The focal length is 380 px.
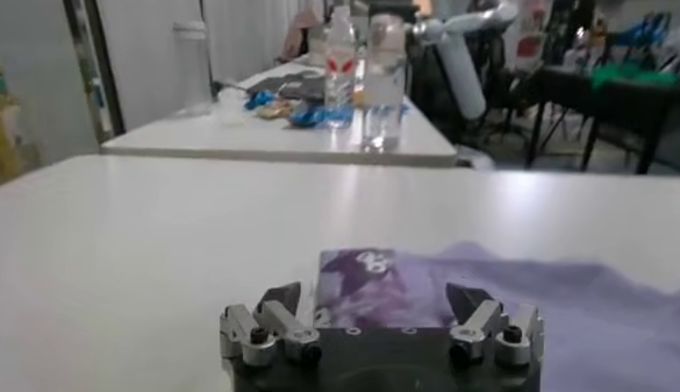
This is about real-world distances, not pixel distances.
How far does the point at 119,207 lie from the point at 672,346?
493mm

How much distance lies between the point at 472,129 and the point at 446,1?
2.05 meters

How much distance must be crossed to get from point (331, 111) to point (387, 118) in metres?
0.17

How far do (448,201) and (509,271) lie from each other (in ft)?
0.51

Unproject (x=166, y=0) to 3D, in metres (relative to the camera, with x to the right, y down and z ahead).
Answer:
(-1.010, -1.139, 2.262)

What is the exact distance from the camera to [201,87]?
86.1 centimetres

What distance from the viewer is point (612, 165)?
10.027 feet

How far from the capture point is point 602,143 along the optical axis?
3590 mm

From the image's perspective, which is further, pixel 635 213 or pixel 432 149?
pixel 432 149

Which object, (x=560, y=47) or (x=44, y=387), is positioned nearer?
(x=44, y=387)

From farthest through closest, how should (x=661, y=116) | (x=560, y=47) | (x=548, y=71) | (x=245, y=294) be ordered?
(x=560, y=47) → (x=548, y=71) → (x=661, y=116) → (x=245, y=294)

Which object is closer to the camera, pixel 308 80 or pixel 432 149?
pixel 432 149

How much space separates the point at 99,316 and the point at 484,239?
0.33 metres

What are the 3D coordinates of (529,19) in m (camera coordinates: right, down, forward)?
(2.305, -2.144, 4.587)

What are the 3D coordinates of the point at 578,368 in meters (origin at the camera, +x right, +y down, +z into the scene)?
(0.139, 0.100, 0.217)

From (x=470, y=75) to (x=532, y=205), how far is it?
71.89 inches

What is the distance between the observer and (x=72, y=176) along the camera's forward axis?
1.639 ft

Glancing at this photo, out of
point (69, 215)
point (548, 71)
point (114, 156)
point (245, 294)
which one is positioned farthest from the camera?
point (548, 71)

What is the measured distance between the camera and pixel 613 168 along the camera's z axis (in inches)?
117.98

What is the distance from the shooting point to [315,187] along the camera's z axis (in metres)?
0.48

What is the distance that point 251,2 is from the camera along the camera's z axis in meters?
3.88

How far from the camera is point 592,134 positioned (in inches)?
115.93

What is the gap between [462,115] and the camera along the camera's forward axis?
2.20 metres
